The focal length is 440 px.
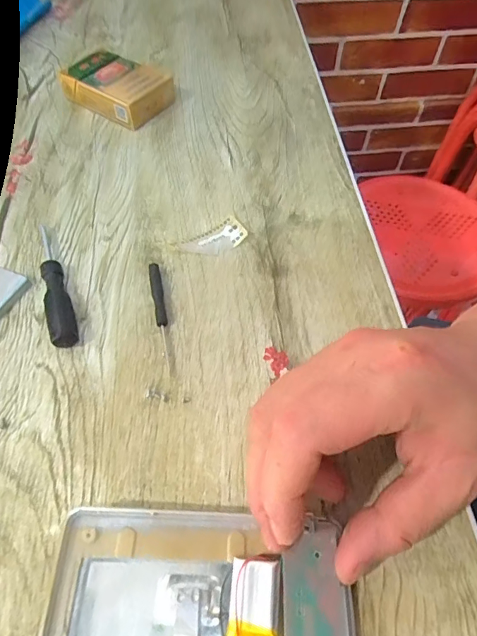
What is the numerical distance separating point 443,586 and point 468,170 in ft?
3.645

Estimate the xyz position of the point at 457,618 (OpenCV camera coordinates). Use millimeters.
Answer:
(93, 128, 186)

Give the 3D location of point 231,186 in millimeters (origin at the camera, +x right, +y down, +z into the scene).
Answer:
(-5, -101, 335)

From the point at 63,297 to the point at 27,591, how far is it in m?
0.157

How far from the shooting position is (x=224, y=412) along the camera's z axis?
0.237 m

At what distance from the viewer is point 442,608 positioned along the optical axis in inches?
7.40

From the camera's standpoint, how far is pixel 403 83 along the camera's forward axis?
978 mm

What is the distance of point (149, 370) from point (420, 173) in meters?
1.175

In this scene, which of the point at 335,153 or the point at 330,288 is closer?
the point at 330,288

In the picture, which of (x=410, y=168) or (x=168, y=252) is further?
(x=410, y=168)

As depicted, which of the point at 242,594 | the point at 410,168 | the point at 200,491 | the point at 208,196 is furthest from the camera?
the point at 410,168

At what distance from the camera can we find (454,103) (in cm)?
103.6

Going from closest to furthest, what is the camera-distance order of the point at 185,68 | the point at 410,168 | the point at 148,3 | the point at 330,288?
1. the point at 330,288
2. the point at 185,68
3. the point at 148,3
4. the point at 410,168

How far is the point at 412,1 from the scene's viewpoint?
0.823m

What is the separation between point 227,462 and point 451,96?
3.651ft

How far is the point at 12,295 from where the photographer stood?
278 mm

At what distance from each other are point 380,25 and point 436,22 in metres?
0.118

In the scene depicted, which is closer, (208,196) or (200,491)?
(200,491)

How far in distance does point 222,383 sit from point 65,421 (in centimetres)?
8.7

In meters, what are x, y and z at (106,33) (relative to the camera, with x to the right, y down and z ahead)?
(-0.141, -0.304, 0.466)

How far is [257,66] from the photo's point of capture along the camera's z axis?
0.426m

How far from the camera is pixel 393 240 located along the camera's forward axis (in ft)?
2.378

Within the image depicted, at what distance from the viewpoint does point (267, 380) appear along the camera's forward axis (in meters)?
0.247
